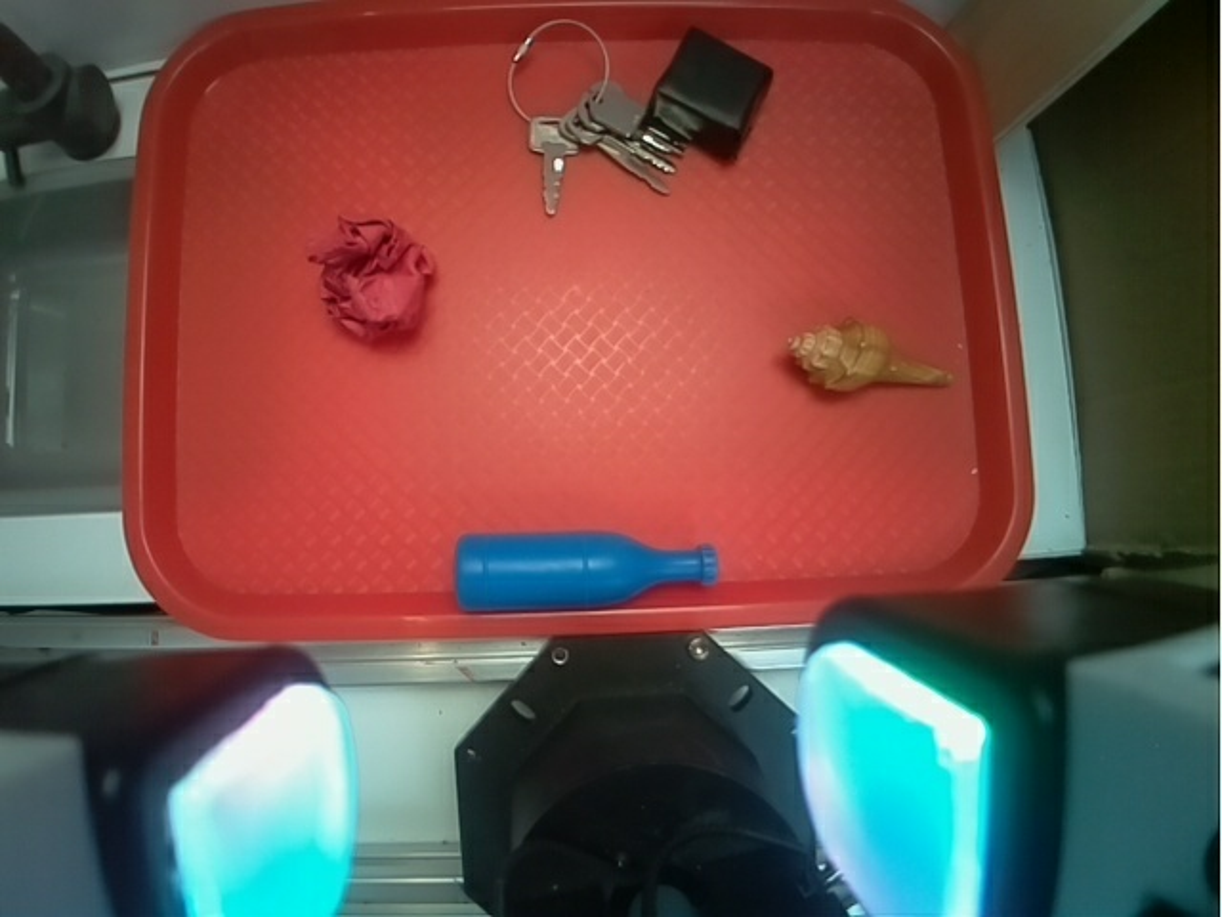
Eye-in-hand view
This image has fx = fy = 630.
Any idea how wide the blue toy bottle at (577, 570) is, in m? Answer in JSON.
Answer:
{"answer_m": 0.030}
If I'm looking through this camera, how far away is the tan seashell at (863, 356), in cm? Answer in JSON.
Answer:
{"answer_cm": 27.8}
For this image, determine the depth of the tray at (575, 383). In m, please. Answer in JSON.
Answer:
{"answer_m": 0.290}
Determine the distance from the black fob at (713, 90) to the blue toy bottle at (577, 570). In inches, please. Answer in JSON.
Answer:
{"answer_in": 8.8}
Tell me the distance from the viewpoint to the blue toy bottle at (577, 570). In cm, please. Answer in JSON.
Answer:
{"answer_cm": 25.0}
